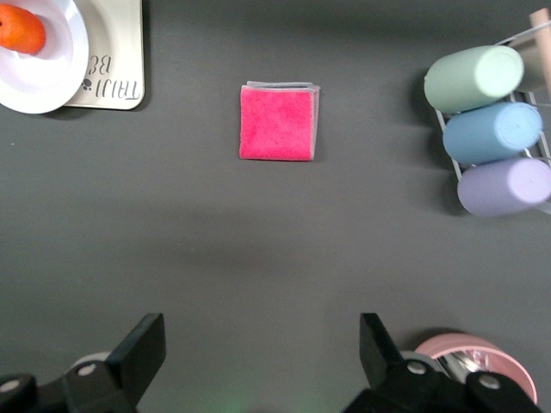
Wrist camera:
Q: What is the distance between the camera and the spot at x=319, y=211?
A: Roughly 57.1 centimetres
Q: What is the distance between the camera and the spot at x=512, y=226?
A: Roughly 54.2 centimetres
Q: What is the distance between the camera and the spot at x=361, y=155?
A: Roughly 54.3 centimetres
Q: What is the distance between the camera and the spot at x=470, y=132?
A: Roughly 41.3 centimetres
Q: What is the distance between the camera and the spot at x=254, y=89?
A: Roughly 52.5 centimetres
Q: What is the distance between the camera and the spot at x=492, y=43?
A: Roughly 48.7 centimetres
